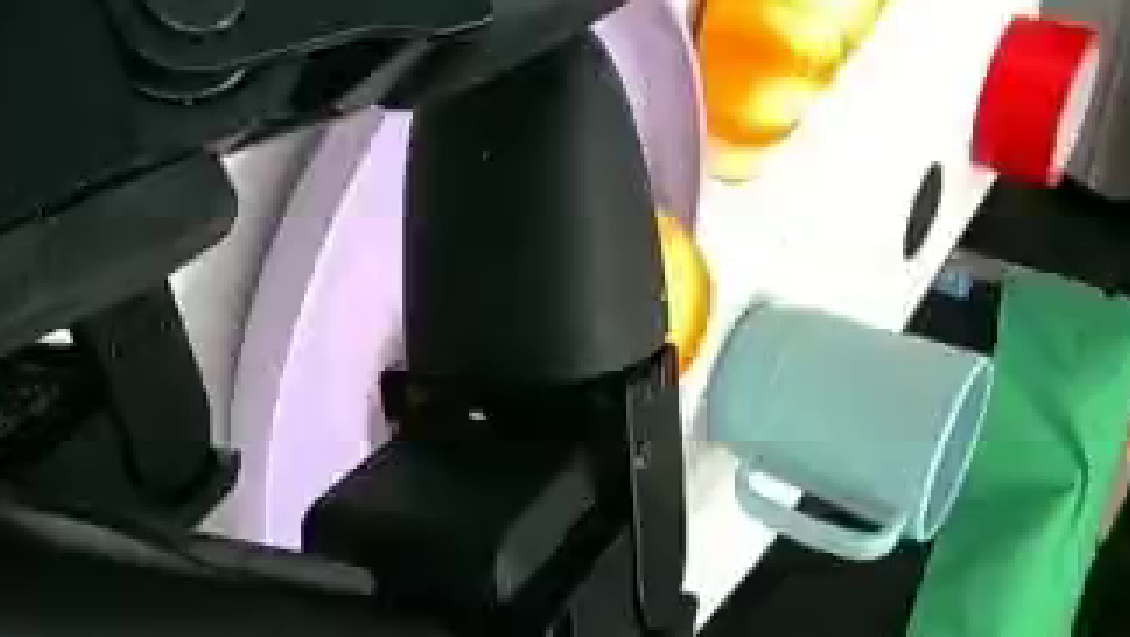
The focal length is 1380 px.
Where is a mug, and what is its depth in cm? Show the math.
Location: (851, 414)
Edges: (704, 401), (968, 471)
Apparent span = sqrt((968 - 704)^2 + (471 - 401)^2) = 273 px
Actual span ≈ 11.5 cm
Depth = focal length * actual span / apparent span = 1380 * 11.5 / 273 = 58.1 cm
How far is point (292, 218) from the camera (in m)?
0.276
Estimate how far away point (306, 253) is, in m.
0.270
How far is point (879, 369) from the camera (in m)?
0.537
